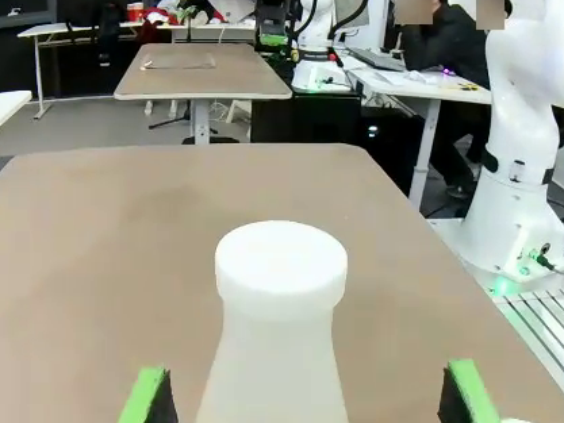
Checking: how far is pixel (396, 389) from my camera right now?
A: 34.3 cm
B: 68.6 cm
C: 274.2 cm
D: 137.2 cm
A
Tell me how far it is between pixel (219, 75) and pixel (118, 269).
A: 629.8 cm
B: 309.3 cm
C: 151.9 cm
C
Does pixel (219, 75) or pixel (229, 49) sit farther from the camera?
A: pixel (229, 49)
B: pixel (219, 75)
A
What's the distance to pixel (380, 342) from the camera position?
A: 414.8 cm
B: 86.0 cm
C: 188.9 cm
D: 39.2 cm
D
80 cm: is pixel (118, 269) farther than that from the camera?
A: Yes
B: No
B
Out of pixel (488, 261) and pixel (453, 65), which is closer in?
A: pixel (453, 65)
B: pixel (488, 261)
B
Pixel (380, 342) to pixel (453, 65), how far?
A: 211.1 cm
B: 612.7 cm
C: 429.5 cm
D: 301.1 cm
A
